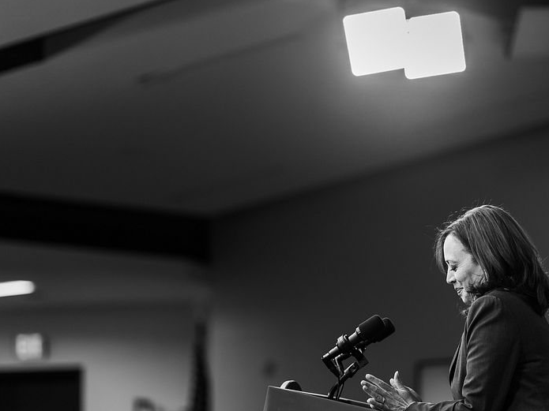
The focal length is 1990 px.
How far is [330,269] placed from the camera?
45.6 ft

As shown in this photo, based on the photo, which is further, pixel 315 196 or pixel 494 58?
pixel 315 196

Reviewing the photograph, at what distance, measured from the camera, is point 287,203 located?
14712 mm

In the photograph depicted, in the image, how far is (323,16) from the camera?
27.4ft

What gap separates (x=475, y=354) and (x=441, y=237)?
1.68 feet

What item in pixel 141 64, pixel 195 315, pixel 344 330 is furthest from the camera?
pixel 195 315

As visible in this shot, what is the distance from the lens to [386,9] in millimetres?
7244

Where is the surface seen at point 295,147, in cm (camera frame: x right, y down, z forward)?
(12, -36, 1208)

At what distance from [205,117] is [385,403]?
712cm

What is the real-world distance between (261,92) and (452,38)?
318 cm

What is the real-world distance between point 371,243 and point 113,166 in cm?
198

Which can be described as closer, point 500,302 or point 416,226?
point 500,302

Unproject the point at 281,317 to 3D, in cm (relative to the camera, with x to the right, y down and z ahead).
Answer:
(5, 82, 1458)

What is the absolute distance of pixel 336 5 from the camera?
8167mm

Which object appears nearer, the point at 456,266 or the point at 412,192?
the point at 456,266

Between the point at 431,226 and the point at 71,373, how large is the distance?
733 centimetres

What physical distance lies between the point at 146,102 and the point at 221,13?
2166 millimetres

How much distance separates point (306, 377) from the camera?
13956mm

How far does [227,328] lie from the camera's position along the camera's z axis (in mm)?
15538

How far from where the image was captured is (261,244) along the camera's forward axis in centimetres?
1503

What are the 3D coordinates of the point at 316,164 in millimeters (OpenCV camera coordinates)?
(272, -267, 12916)

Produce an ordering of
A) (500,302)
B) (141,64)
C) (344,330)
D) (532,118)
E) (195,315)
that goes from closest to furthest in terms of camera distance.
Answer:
(500,302) < (141,64) < (532,118) < (344,330) < (195,315)

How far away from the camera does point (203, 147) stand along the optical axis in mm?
11944
